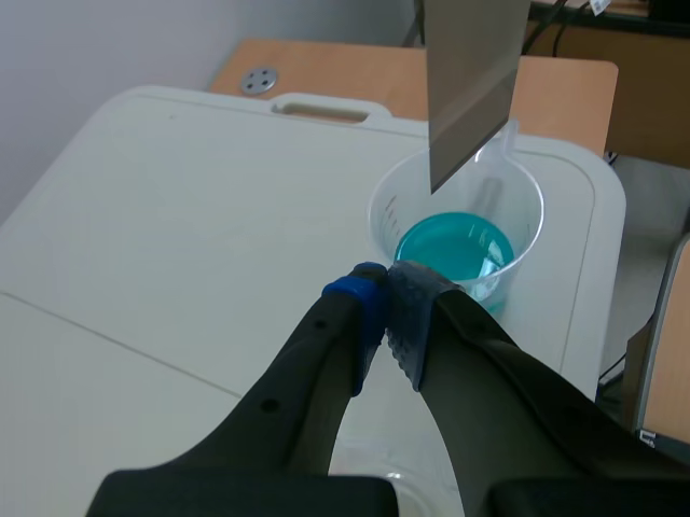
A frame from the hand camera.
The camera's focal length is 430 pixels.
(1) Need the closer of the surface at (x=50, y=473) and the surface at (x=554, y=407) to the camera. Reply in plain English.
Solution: the surface at (x=554, y=407)
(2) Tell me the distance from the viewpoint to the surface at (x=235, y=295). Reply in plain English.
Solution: 0.343 m.
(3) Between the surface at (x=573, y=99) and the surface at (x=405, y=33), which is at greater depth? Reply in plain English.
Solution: The surface at (x=405, y=33).
